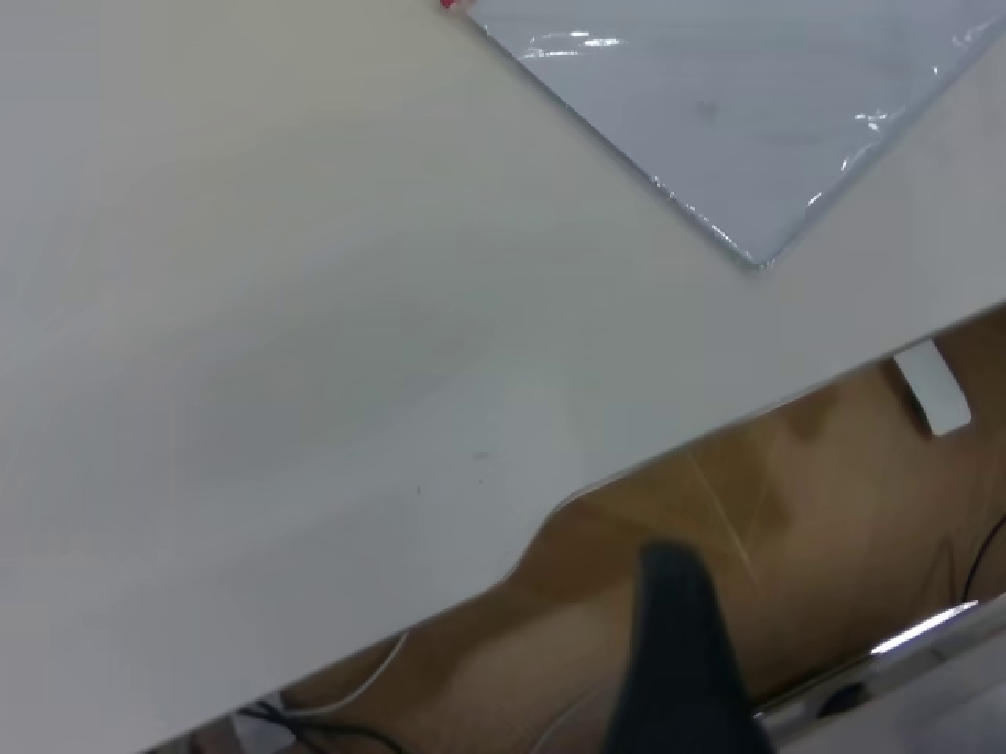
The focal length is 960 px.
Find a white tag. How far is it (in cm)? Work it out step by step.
Position in the image: (934, 388)
Edge pixels: (917, 397), (953, 378)
Size in the image = √((953 − 917)² + (397 − 378)²) = 41 px
Real size ≈ 6.1 cm
Depth = focal length × real size ÷ size in the image = 960 × 6.1 ÷ 41 = 142.8 cm
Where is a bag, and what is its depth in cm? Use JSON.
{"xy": [739, 112], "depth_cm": 53.5}
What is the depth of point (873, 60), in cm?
54.9
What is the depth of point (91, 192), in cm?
50.6
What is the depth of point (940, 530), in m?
1.379
